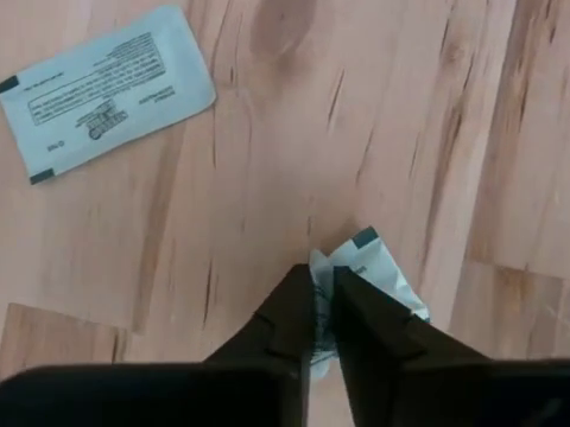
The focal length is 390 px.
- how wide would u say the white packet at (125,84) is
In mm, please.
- About 32mm across.
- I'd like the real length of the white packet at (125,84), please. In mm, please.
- It comes to about 60mm.
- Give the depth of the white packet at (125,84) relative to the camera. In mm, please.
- Approximately 111mm.
